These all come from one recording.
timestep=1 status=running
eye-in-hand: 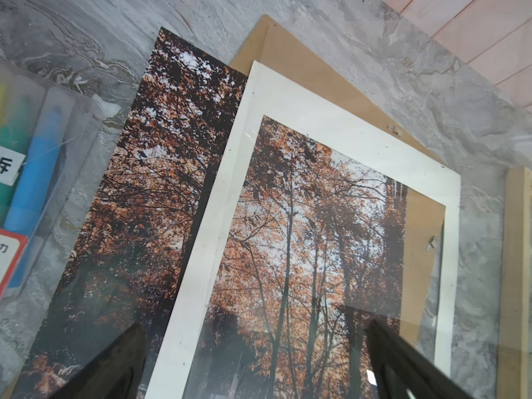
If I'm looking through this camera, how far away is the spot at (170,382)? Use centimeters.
15.7
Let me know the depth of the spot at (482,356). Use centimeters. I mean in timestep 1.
27.1
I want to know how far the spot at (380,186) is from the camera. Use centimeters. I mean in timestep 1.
26.1
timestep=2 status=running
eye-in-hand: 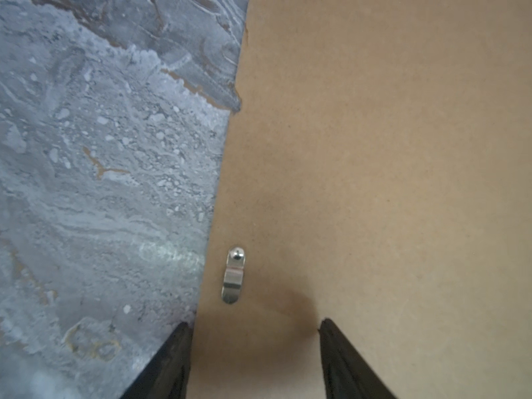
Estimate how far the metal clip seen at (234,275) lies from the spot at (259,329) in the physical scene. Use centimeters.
2.5
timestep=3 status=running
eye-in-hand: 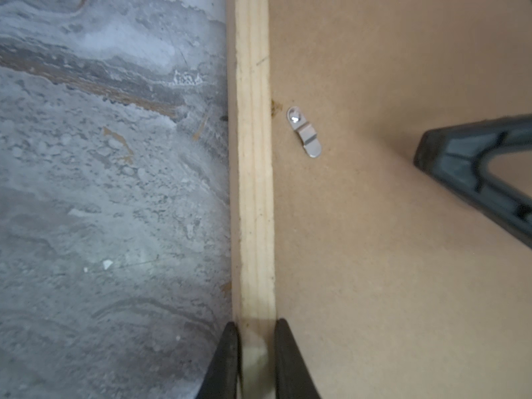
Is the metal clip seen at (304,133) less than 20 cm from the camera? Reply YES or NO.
YES
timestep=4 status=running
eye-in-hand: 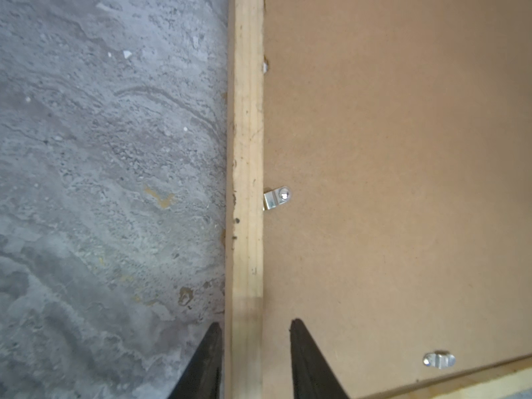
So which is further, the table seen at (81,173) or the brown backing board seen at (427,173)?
brown backing board
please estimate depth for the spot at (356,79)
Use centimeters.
14.0
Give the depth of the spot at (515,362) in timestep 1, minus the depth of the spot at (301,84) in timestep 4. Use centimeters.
15.1
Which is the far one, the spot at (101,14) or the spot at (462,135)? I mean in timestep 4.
spot at (462,135)
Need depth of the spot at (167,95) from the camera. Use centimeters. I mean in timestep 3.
9.7
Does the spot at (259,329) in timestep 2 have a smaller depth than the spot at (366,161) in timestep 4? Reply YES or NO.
YES
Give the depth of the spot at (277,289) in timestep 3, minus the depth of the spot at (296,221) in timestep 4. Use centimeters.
-2.1
